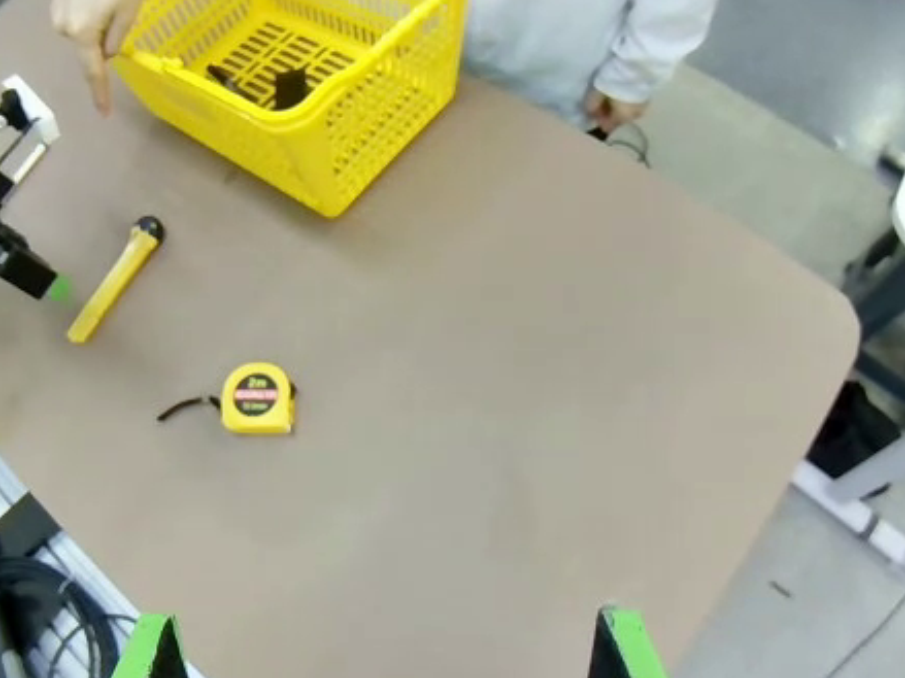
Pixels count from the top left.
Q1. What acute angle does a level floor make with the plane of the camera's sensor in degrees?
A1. 25

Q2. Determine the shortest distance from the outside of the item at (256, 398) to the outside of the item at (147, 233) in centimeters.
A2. 12

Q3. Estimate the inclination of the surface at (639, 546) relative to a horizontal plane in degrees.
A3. 0

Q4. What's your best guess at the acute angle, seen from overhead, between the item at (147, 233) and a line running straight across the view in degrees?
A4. 62

